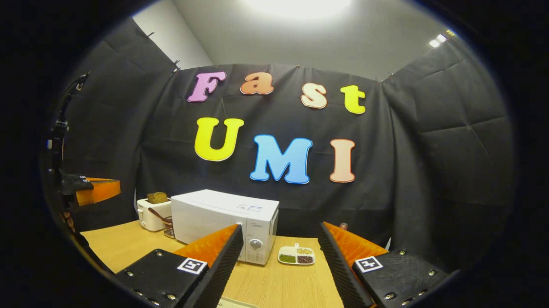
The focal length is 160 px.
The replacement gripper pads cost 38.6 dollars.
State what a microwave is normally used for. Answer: Heating food.
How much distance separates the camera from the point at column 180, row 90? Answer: 1.035 m
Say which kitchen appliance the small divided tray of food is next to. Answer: The white microwave.
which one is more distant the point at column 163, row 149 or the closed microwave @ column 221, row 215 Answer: the point at column 163, row 149
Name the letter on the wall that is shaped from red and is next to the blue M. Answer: It's the I, but it's pale orange, not red.
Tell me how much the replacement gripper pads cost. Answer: 38.6 dollars.
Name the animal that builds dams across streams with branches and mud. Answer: The beaver.
